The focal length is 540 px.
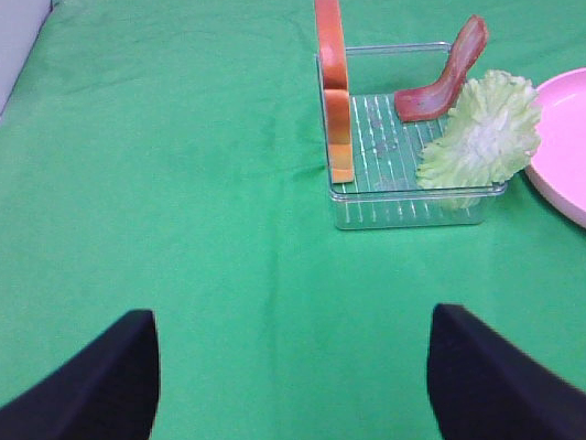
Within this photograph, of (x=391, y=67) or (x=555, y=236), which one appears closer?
(x=555, y=236)

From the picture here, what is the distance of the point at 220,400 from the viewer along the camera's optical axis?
363mm

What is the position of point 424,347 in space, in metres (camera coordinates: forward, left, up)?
(0.381, -0.091, -0.088)

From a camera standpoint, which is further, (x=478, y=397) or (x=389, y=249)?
(x=389, y=249)

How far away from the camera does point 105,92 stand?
570 millimetres

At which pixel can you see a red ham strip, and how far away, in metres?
(443, 77), 0.527 metres

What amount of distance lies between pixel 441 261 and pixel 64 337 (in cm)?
28.5

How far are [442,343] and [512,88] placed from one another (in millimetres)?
371

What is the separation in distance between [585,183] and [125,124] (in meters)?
0.42

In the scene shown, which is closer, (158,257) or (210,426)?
(210,426)

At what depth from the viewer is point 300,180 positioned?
0.48 meters

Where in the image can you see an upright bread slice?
(333,83)

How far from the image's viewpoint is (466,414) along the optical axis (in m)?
0.10

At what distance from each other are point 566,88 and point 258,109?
0.968ft

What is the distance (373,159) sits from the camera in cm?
49.5

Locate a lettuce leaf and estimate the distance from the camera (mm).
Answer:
(487,133), 439 mm

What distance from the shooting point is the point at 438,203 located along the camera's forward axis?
1.386 feet

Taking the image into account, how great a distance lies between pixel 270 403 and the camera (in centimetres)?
36.1

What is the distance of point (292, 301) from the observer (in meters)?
0.41

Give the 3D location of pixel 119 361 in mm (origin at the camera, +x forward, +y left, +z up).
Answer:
(96, 30, -24)
